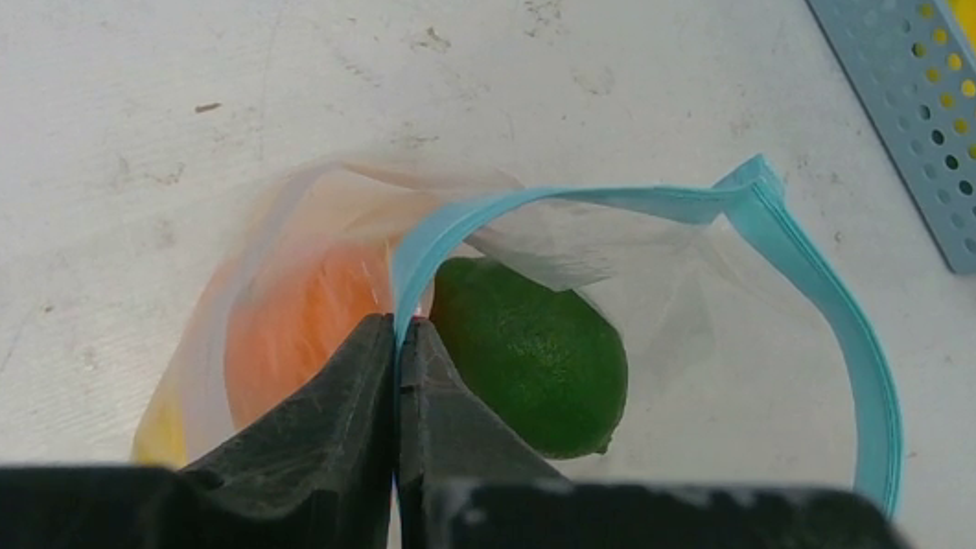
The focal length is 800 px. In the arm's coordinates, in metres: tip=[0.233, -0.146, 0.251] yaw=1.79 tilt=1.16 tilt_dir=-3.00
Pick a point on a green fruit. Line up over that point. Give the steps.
Green fruit: at (533, 343)
Where the gripper would land: (337, 412)
Error right in the picture: about 0.062 m
Error up in the picture: about 0.018 m
Picture right, in the arm's axes = (cos(yaw), sin(yaw)) = (cos(1.79), sin(1.79)) = (-0.217, 0.976)
Picture up, in the arm's axes = (-sin(yaw), cos(yaw)) = (-0.976, -0.217)
Move = error right * picture right + error up * picture up = 0.062 * (-0.217, 0.976) + 0.018 * (-0.976, -0.217) = (-0.031, 0.057) m
Goal = tip + move = (0.233, -0.146) + (-0.031, 0.057) = (0.202, -0.089) m
Length of the move = sqrt((-0.031)^2 + 0.057^2) = 0.065 m
Lined up to begin with (within 0.02 m)? 0.065 >= 0.02, so no
